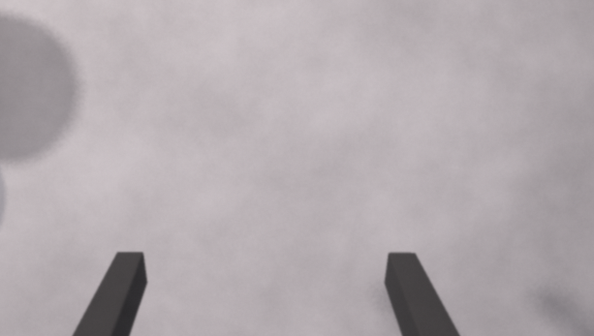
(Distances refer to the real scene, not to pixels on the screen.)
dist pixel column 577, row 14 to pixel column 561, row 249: 13 cm
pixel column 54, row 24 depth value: 25 cm
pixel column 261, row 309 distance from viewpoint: 27 cm
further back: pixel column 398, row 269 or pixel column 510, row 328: pixel column 510, row 328
